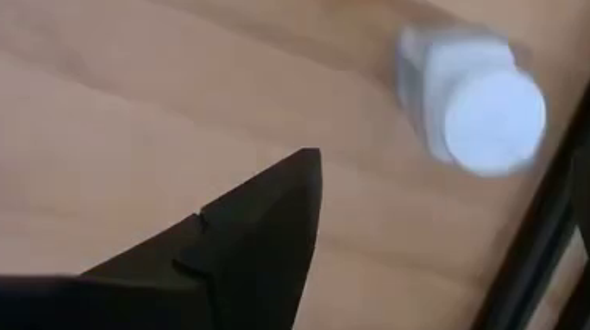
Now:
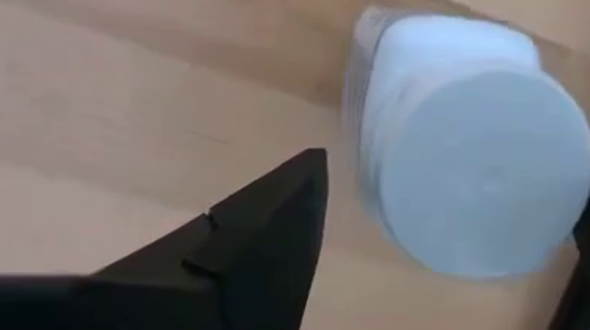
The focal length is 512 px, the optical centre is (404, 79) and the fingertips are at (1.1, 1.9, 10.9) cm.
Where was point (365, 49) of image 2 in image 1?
[413, 57]
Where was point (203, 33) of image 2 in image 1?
[304, 36]
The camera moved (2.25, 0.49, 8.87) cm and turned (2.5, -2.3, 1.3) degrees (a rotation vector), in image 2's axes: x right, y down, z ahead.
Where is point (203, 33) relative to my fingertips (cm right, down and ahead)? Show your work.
In image 1: (304, 36)
Lens distortion: small
Without the rotation = (304, 36) rotated by (-2.5, 2.3, -1.3) degrees = (325, 61)
Parallax in x = 325 - 203 = 122 px
Pixels from centre = 325 - 404 = -79 px
Depth = (focal length * move right - pixels from centre * move ahead) / parallax = (512 * 2.25 - (-79) * 8.87) / 122 = (1152 - (-700.73)) / 122 = 1852.73 / 122 = 15.2 cm
Right of the camera = (x - centre x) * depth / focal length = (203 - 404) * 15.2 / 512 = -6.0 cm
Down from the camera = (y - centre y) * depth / focal length = (33 - 79) * 15.2 / 512 = -1.4 cm
Offset = (right, down, depth) - fingertips = (-6.0, -1.4, 15.2) - (1.1, 1.9, 10.9) = (-7.1, -3.3, 4.3) cm
Between the fingers? no
